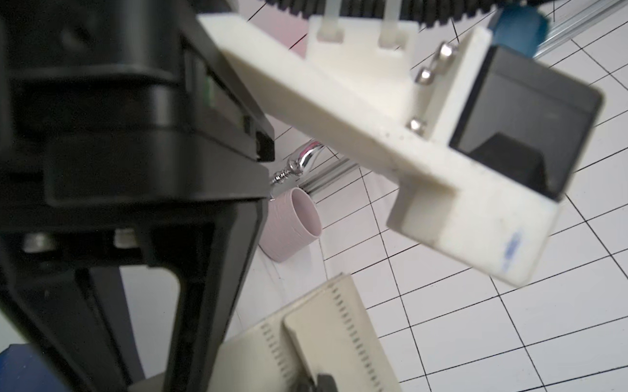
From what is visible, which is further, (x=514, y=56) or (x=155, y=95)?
(x=514, y=56)

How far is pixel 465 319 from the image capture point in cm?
55.3

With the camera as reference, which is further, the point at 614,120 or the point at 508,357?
the point at 614,120

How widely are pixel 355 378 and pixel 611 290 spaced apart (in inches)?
22.58

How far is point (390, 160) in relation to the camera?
8.2 centimetres

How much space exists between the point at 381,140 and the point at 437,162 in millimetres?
14

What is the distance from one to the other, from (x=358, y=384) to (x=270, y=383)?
2.5 cm

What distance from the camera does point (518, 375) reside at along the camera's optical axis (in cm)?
48.1

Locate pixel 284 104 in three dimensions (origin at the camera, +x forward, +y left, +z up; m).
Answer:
(0.085, 0.008, 0.022)

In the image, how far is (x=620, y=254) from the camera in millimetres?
479

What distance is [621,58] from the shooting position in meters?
0.59

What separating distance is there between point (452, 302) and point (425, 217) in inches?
22.37

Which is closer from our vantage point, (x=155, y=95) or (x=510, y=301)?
(x=155, y=95)

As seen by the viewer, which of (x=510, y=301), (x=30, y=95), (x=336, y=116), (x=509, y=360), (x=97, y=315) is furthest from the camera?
(x=510, y=301)

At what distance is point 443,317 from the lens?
57.2cm

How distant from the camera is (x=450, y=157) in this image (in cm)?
7.7

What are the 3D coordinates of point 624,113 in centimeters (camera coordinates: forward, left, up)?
(55.5, -52.7, 12.9)

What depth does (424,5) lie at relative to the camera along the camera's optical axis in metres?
0.09

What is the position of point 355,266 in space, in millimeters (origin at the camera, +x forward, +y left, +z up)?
(712, -91, -146)

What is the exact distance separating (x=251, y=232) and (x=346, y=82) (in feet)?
0.15

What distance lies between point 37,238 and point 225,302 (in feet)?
0.16

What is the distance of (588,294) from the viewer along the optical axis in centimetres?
47.9

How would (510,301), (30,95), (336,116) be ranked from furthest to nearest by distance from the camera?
(510,301)
(336,116)
(30,95)
